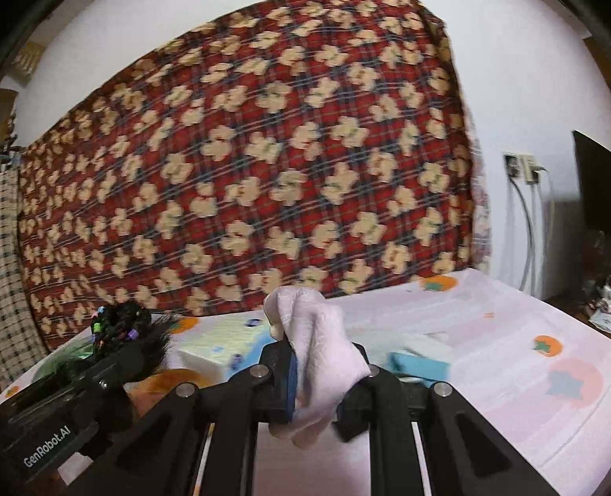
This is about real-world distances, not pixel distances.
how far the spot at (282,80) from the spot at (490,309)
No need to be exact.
~24 in

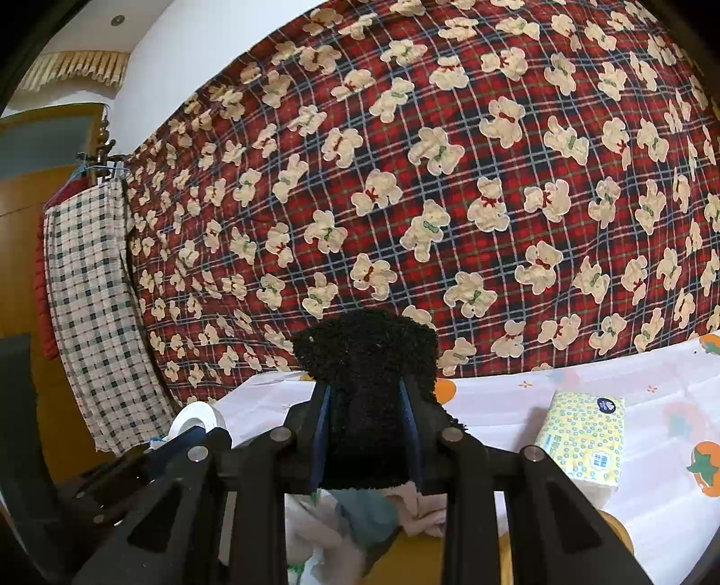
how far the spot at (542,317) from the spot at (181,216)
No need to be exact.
~32 in

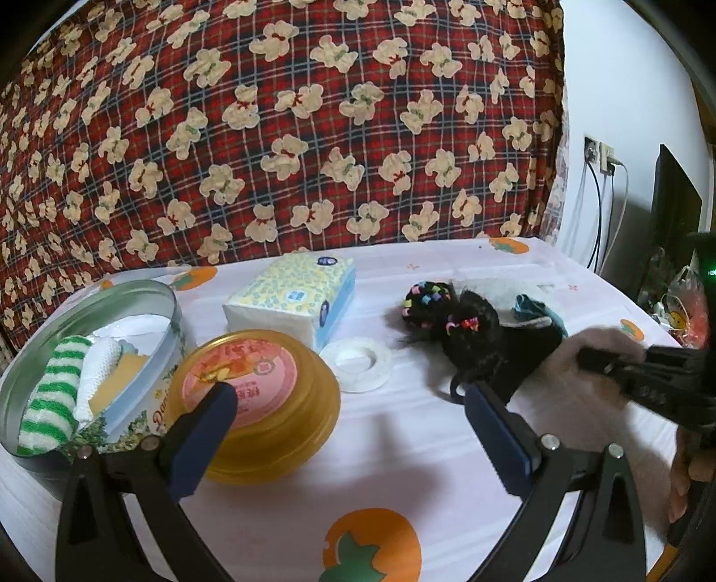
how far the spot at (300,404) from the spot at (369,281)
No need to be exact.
~10 in

